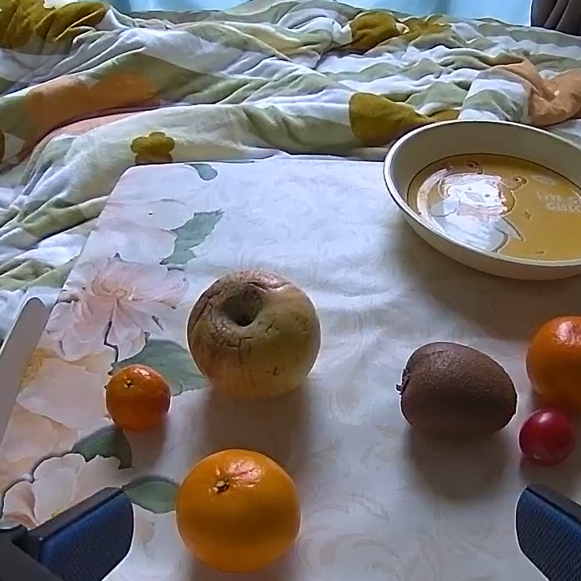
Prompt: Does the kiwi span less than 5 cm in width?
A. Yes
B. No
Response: B.

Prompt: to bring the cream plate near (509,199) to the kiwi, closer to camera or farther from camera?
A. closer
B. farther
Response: A.

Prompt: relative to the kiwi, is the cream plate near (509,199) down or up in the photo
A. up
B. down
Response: A.

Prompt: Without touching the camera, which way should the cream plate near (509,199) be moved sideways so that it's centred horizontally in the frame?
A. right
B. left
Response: B.

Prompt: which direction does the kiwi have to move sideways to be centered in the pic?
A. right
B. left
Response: B.

